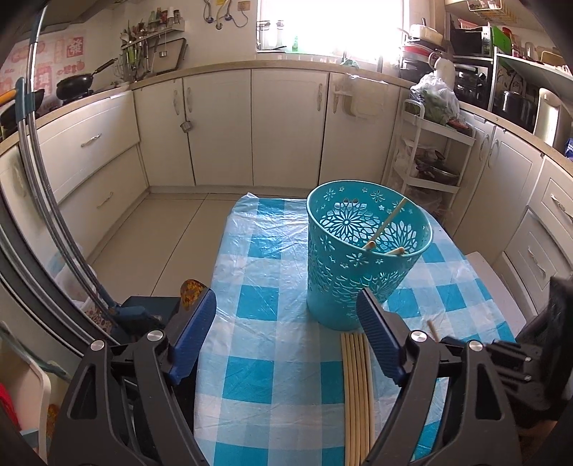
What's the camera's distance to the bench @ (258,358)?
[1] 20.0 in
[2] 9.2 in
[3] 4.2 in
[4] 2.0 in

2

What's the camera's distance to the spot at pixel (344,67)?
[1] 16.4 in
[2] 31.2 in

2

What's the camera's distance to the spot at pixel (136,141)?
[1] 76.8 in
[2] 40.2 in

2

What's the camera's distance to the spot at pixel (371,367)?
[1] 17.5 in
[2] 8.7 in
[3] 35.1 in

2

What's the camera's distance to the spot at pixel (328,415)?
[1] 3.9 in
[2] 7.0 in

2

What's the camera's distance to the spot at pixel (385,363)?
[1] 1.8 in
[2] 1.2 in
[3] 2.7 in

3

